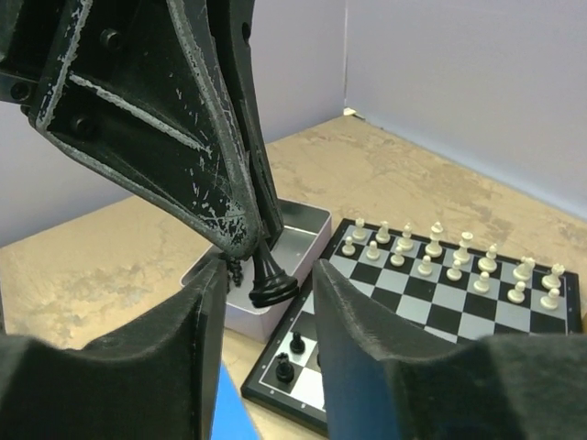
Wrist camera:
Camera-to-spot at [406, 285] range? 0.461 m
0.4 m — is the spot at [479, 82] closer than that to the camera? no
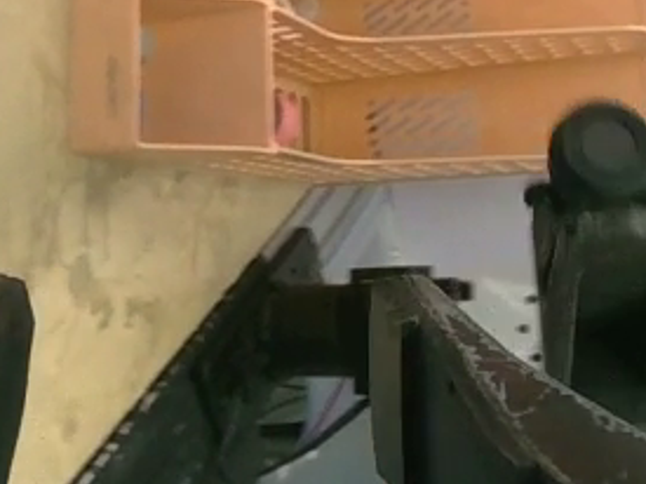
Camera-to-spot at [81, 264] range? 0.531 m
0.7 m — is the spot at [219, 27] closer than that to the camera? yes
